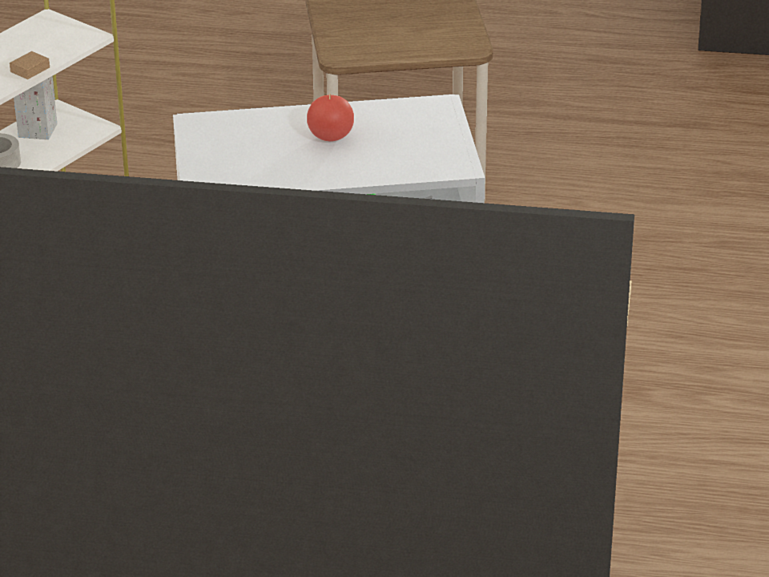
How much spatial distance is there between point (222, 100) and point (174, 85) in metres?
0.167

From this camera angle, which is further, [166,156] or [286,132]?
[166,156]

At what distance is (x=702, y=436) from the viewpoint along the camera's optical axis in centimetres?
514.3

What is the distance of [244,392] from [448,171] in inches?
20.41

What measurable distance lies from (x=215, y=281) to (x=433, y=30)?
7.436 feet

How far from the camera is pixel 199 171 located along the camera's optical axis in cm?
387.2

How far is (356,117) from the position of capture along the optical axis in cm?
401.8

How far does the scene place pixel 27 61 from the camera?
5.022 metres

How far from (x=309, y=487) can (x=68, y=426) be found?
1.385 ft

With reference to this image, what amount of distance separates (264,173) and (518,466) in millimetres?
660

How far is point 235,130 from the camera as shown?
13.072 feet

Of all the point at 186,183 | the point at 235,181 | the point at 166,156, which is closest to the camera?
the point at 186,183

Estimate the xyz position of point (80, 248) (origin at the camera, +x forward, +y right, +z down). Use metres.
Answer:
(3.630, -0.487, -0.064)

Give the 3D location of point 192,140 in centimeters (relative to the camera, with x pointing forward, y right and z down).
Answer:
(395.6, -33.5, -25.8)

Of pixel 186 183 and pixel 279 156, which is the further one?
pixel 279 156

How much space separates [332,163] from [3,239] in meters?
0.595

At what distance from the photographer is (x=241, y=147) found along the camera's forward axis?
3.938 metres

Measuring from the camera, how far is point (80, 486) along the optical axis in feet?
12.861

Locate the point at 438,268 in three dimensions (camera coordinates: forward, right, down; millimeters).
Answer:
(3549, 85, -32)

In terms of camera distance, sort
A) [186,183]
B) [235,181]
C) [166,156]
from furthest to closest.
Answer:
1. [166,156]
2. [235,181]
3. [186,183]

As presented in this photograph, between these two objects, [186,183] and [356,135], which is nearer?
[186,183]

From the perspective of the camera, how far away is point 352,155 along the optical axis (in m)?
3.914

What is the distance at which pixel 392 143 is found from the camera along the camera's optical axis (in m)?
3.946
